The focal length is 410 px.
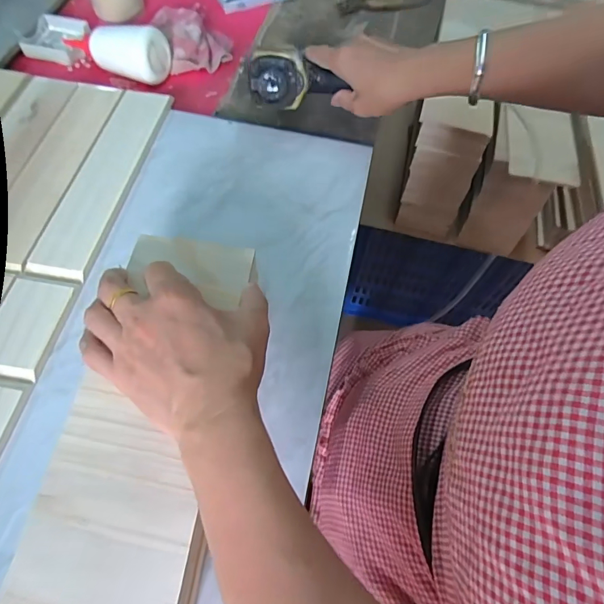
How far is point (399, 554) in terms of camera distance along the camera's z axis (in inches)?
11.54

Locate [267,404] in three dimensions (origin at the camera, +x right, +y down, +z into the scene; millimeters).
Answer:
(-29, 88, 347)

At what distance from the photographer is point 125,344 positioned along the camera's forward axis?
26.5 centimetres

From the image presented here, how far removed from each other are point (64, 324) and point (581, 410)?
39.2cm

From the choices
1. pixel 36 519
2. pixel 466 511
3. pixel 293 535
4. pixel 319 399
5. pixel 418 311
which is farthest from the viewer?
pixel 418 311

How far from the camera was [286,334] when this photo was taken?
1.253 ft

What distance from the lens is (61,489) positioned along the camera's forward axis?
0.840ft

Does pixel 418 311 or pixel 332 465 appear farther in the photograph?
pixel 418 311

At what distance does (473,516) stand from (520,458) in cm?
3.5

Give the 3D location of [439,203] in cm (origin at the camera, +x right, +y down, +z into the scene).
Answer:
(24.4, -17.5, 72.1)

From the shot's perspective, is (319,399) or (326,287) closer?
(319,399)

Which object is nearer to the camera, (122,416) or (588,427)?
(588,427)

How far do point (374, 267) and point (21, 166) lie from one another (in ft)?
2.31

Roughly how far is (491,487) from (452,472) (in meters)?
0.04

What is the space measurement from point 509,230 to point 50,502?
0.73 m

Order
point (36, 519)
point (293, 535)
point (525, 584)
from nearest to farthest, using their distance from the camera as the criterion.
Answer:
1. point (525, 584)
2. point (293, 535)
3. point (36, 519)

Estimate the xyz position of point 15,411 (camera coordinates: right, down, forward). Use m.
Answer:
(-0.234, 0.089, 0.331)

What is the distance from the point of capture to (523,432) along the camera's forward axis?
0.14m

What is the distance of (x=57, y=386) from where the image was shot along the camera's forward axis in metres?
0.35

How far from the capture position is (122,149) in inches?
18.26

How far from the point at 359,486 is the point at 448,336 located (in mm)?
162

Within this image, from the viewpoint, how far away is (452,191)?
0.69 meters

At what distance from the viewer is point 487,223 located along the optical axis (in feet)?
2.31
